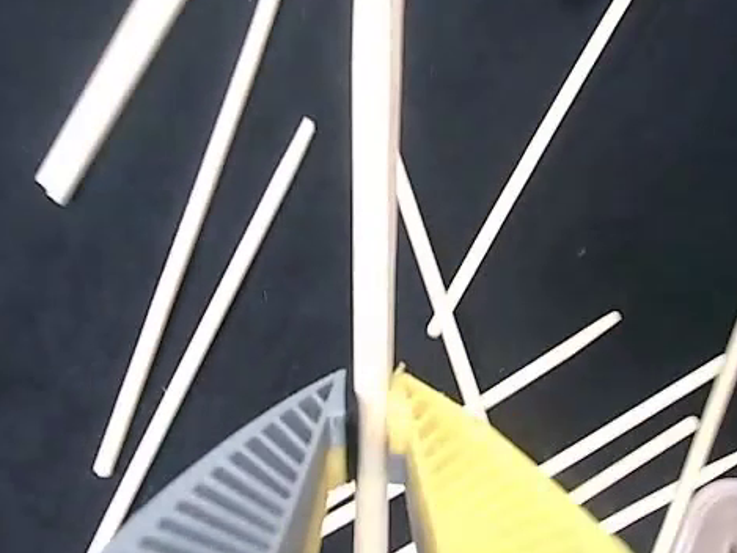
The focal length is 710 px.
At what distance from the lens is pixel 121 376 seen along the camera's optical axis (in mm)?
257

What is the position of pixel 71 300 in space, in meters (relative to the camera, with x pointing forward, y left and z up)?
(0.255, 0.104, -0.009)

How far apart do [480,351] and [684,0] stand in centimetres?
14.7

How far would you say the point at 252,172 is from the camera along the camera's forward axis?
0.254 m

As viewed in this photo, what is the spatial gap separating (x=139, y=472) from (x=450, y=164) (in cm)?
15.6

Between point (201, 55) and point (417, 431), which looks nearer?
point (417, 431)

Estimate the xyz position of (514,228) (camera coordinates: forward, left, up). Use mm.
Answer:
(257, -53, 17)

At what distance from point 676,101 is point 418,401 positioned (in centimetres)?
18.4

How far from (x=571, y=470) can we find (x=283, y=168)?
0.151 metres

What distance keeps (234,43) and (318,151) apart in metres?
0.047

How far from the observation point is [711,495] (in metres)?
0.261

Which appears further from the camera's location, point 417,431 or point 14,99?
point 14,99

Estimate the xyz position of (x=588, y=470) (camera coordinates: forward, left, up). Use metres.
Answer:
(0.260, -0.081, -0.071)

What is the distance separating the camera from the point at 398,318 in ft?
0.846

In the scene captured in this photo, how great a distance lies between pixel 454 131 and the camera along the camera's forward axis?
0.837 feet

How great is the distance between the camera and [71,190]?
0.832 feet

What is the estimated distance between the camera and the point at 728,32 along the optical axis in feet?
0.843

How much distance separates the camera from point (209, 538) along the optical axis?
92 mm

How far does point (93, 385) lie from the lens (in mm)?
257

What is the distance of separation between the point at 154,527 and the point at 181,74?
19.2 centimetres
